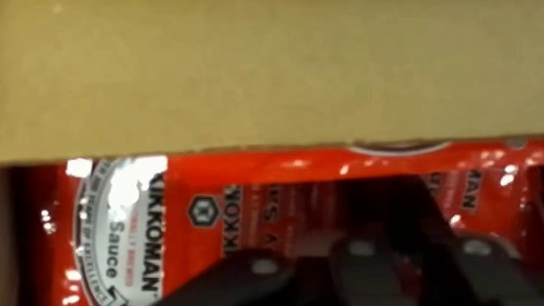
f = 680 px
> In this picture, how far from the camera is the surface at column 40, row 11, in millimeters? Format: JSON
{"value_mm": 136}
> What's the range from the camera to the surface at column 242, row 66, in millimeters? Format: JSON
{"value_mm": 137}
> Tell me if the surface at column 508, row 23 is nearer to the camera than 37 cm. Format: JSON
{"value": true}
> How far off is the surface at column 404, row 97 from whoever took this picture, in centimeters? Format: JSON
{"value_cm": 14.1}
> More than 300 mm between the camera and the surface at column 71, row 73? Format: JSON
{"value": false}
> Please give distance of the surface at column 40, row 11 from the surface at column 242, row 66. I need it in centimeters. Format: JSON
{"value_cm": 4.2}
